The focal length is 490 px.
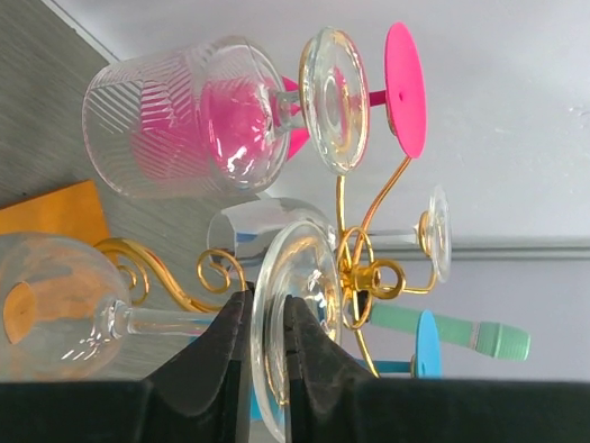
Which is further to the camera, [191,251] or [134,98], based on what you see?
[191,251]

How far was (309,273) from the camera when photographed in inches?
6.50

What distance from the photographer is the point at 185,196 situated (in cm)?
22.8

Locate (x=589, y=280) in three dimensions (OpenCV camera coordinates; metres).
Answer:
(0.542, 0.110, 0.910)

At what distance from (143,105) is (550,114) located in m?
0.529

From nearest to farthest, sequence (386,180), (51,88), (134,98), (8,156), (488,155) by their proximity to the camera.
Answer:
(134,98), (8,156), (51,88), (488,155), (386,180)

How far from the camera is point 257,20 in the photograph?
490mm

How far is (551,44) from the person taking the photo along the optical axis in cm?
48.4

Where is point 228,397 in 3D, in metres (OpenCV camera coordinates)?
(-0.011, 0.028, 0.075)

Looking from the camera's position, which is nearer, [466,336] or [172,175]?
[172,175]

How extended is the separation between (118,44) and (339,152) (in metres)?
0.439

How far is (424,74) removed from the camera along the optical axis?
0.542 metres

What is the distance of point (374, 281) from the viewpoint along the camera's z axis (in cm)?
26.5

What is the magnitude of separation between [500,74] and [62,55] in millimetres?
452

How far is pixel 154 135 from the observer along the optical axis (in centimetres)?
20.4

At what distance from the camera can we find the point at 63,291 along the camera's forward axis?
0.190m

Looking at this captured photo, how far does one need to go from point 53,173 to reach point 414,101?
34.5cm
